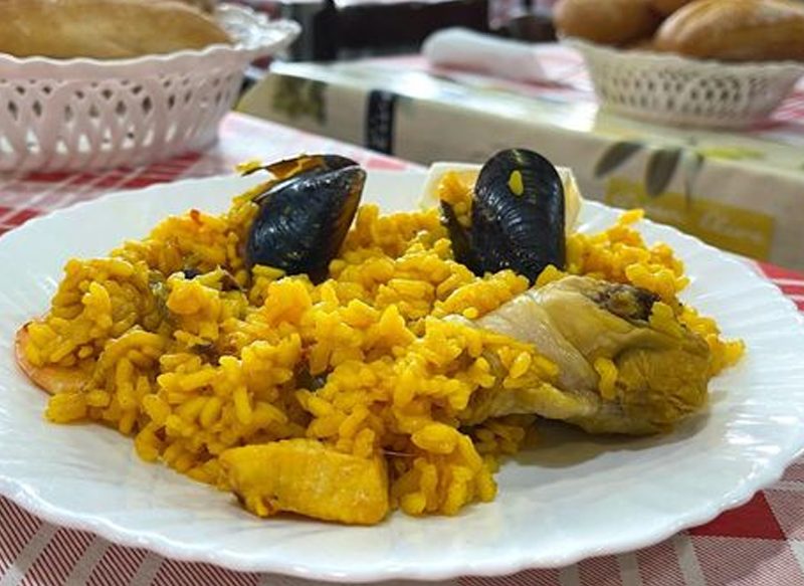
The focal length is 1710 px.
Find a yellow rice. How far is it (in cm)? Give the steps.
Pixel: (332, 330)
Opposite edges: (25, 350), (739, 345)
Span in pixels = sqrt((739 - 25)^2 + (350 - 345)^2) = 714 px
Actual span: about 22.6 cm
Distance = focal length * actual span / span in pixels = 1710 * 22.6 / 714 = 54.1 cm
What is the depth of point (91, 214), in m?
0.712
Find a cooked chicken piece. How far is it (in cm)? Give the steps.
Pixel: (591, 341)
Opposite edges: (474, 323), (708, 377)
Span in pixels = sqrt((708 - 474)^2 + (377 - 323)^2) = 240 px
Actual span: about 7.6 cm
Distance = focal length * actual span / span in pixels = 1710 * 7.6 / 240 = 54.1 cm
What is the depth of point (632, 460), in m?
0.540
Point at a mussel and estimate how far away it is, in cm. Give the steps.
Pixel: (512, 217)
Opposite edges: (481, 274), (540, 155)
Span in pixels = sqrt((540 - 481)^2 + (274 - 155)^2) = 133 px
Actual span: about 4.7 cm
Distance = focal length * actual span / span in pixels = 1710 * 4.7 / 133 = 60.4 cm
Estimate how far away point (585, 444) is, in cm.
55.6
